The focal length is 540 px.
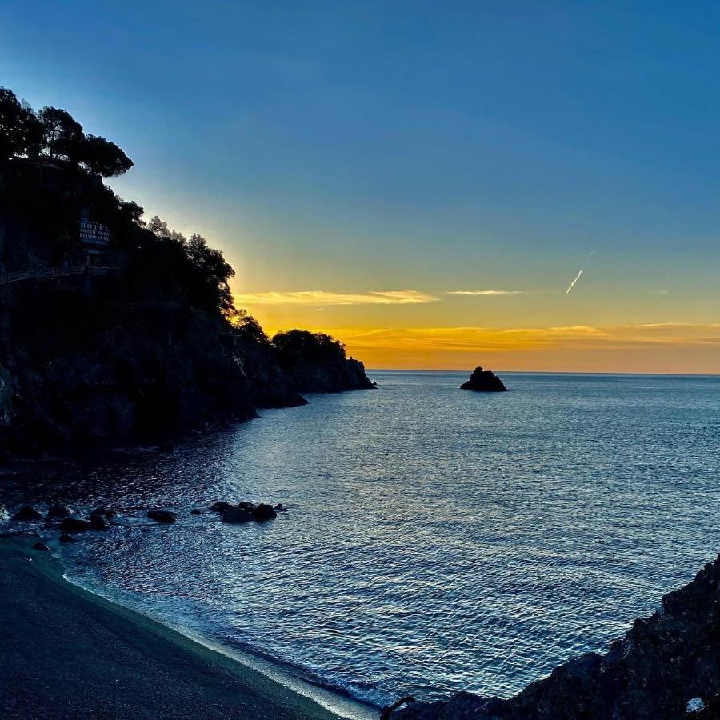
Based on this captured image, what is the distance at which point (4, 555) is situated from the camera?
27.4m

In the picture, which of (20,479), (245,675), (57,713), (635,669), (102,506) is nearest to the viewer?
(635,669)

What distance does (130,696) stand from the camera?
15.0 meters

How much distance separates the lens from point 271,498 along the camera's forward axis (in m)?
45.8

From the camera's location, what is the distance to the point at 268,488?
49.8 m

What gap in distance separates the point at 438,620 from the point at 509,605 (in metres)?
3.77

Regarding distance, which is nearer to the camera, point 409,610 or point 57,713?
point 57,713

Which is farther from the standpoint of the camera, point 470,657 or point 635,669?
point 470,657

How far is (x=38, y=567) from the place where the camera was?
1036 inches

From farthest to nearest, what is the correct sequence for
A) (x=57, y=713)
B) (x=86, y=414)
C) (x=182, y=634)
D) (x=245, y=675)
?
(x=86, y=414) > (x=182, y=634) > (x=245, y=675) > (x=57, y=713)

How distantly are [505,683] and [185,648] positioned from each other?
11.1m

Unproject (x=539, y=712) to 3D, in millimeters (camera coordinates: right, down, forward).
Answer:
(3256, 6388, 9734)

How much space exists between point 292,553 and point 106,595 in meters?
10.3

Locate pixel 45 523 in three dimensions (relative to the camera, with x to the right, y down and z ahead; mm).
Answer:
(-20354, 10578, 34719)

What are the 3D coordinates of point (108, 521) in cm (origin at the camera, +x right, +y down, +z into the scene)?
(-1691, 1084, 3609)

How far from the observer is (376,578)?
27.3 meters

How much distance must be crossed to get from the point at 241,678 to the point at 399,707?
5071mm

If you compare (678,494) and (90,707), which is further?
(678,494)

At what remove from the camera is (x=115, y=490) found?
149ft

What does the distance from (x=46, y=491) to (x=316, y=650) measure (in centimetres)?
3367

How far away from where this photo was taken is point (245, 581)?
1053 inches

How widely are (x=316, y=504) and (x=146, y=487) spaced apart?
51.4ft

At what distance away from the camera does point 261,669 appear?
1825cm
